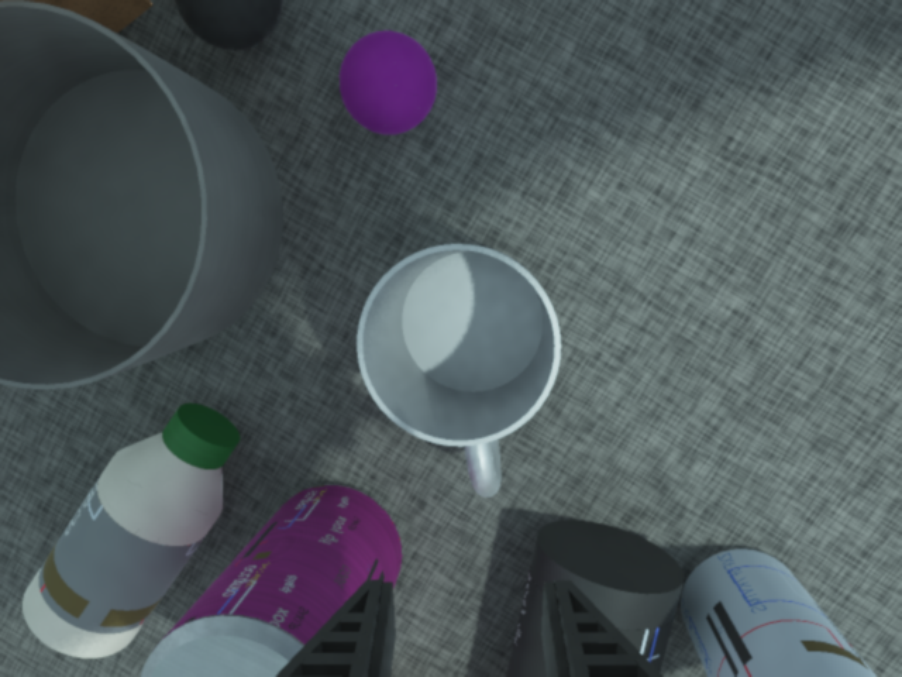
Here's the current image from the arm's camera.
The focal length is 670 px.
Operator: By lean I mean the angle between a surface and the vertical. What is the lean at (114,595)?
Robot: 61 degrees
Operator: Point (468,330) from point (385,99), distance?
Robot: 10.4cm
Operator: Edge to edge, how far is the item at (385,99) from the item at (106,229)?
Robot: 4.3cm
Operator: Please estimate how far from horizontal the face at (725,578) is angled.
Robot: 90 degrees
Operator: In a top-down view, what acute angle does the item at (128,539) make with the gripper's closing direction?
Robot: 53 degrees
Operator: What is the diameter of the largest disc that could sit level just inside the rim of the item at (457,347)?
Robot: 6.6cm
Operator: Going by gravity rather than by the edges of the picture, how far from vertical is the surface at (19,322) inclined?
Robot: 2 degrees
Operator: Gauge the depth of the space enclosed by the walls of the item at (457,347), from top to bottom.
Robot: 7.1cm
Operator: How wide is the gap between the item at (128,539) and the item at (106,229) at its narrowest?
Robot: 2.3cm
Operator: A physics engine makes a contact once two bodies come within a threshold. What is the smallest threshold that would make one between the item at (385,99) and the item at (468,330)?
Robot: 5.1cm
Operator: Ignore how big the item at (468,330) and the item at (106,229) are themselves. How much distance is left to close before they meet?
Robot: 5.7cm
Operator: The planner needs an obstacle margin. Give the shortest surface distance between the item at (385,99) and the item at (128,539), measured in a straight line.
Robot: 14.4cm
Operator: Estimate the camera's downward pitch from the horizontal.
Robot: 80 degrees
